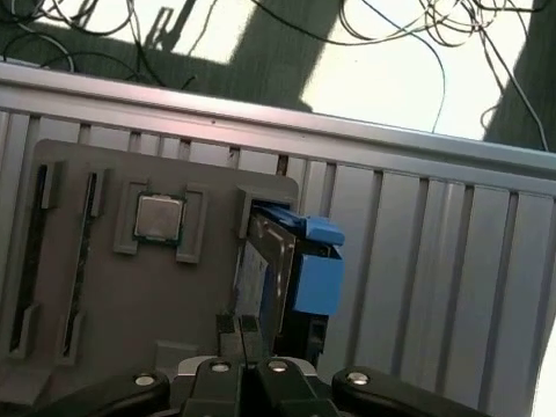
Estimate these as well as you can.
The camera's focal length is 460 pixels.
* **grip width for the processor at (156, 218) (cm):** 3
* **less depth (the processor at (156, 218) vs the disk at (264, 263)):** disk
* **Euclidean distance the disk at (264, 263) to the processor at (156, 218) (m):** 0.11
